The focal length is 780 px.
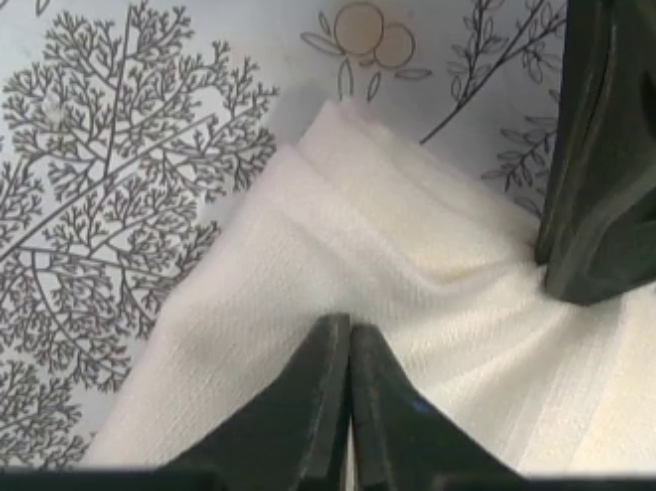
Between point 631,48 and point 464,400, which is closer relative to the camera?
point 631,48

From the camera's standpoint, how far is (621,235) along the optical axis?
12.5 cm

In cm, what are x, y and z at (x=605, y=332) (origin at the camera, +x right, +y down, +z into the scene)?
(5.8, 1.8, 16.1)

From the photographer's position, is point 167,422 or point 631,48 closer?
point 631,48

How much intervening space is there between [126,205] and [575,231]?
80 mm

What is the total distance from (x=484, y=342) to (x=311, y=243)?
4.0cm

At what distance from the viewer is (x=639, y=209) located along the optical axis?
117 mm

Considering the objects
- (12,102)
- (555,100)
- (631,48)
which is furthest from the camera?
(555,100)

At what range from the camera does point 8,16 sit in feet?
0.44

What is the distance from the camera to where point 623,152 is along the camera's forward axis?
10.0 centimetres

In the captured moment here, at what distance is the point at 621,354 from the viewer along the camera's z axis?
0.536 feet

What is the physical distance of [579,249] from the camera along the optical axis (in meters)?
0.13

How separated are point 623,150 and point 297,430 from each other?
5.5 centimetres

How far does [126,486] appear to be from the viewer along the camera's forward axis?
3.4 cm

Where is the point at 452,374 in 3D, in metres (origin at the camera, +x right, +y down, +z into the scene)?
(0.025, 0.026, 0.155)

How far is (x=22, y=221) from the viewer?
0.14m

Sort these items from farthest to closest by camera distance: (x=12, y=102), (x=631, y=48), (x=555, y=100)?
(x=555, y=100) > (x=12, y=102) > (x=631, y=48)

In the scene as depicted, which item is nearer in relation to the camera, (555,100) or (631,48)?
(631,48)

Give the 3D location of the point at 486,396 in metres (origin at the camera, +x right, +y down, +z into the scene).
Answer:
(0.032, 0.031, 0.157)

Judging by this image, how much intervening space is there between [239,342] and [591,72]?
0.261 feet

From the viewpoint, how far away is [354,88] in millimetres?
149

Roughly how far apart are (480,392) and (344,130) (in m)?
0.06
